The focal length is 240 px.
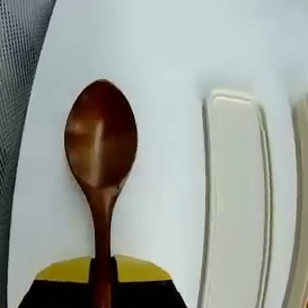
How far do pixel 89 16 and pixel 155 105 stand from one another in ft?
0.36

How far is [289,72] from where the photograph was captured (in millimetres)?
216

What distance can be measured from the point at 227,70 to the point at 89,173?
14.9cm

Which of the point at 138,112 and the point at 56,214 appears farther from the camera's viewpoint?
the point at 138,112

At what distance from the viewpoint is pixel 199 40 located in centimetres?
20.1

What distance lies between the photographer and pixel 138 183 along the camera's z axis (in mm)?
155

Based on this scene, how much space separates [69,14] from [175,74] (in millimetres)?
115

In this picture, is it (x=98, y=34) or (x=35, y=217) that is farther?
(x=98, y=34)

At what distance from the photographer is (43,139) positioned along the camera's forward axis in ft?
0.49

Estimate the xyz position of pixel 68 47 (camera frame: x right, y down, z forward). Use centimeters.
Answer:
(-6.7, -8.9, 17.4)

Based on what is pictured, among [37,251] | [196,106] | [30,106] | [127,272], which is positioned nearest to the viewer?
[127,272]

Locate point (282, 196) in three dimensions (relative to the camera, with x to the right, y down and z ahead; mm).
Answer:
(108, 34, 174)

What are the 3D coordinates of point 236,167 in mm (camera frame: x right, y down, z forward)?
(62, 10, 172)

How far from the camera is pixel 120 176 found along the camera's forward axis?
130 mm

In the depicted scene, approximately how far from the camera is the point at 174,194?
0.16 metres

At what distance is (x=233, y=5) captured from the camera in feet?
0.76

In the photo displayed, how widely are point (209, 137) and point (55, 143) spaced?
0.359 feet

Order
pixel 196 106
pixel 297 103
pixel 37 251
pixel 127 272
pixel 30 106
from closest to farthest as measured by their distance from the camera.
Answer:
1. pixel 127 272
2. pixel 37 251
3. pixel 30 106
4. pixel 196 106
5. pixel 297 103

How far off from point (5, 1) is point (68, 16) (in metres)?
0.06

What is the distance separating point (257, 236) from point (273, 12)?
0.27 meters

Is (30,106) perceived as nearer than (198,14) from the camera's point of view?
Yes

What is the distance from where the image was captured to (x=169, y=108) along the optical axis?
0.573 ft

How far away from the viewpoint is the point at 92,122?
13.3cm
